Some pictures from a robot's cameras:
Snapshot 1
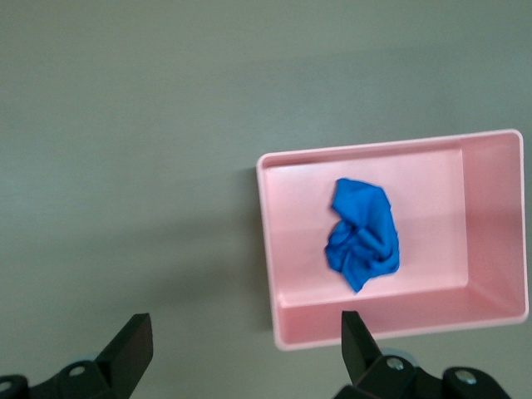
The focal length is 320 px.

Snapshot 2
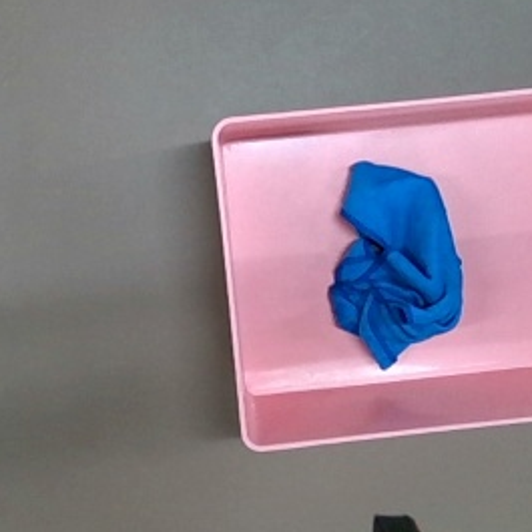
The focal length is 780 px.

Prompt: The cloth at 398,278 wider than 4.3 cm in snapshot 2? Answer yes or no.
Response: Yes

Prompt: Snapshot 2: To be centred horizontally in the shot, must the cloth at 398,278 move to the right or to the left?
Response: Left

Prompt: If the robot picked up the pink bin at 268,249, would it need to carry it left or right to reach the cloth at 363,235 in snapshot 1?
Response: Right

